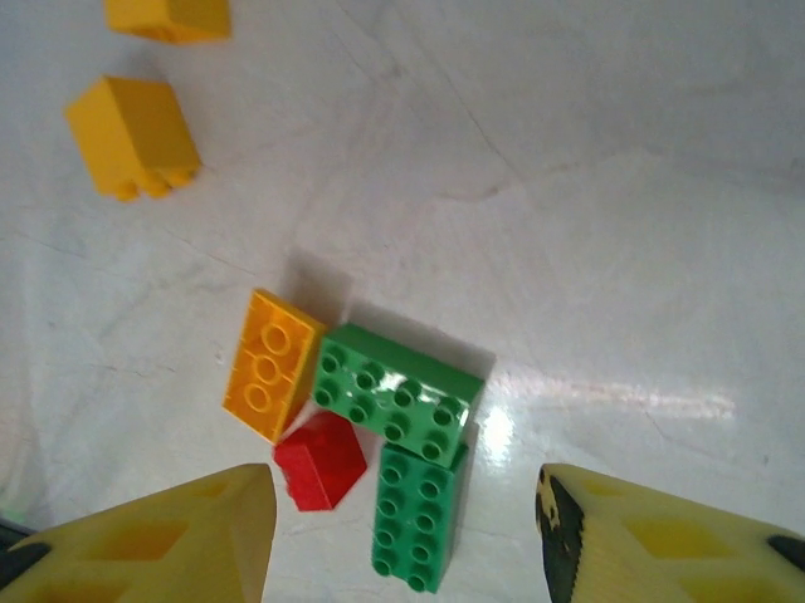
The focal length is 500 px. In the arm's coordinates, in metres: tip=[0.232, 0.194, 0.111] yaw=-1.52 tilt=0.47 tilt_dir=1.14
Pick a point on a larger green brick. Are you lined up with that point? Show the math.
Larger green brick: pixel (390, 388)
Spot straight below the gripper: (514, 335)
Error right in the image ≈ -0.042 m
Error up in the image ≈ -0.020 m
Image right, in the arm's axes = (cos(yaw), sin(yaw)) = (cos(-1.52), sin(-1.52)) = (0.051, -0.999)
Image up, in the arm's axes = (-sin(yaw), cos(yaw)) = (0.999, 0.051)
Move = error right × image right + error up × image up = -0.042 × (0.051, -0.999) + (-0.020) × (0.999, 0.051) = (-0.022, 0.041) m
Goal = tip + move = (0.232, 0.194) + (-0.022, 0.041) = (0.210, 0.235) m
Distance to move = √((-0.022)² + 0.041²) = 0.047 m
Lined up (within 0.02 m)? 0.047 ≥ 0.02, so no
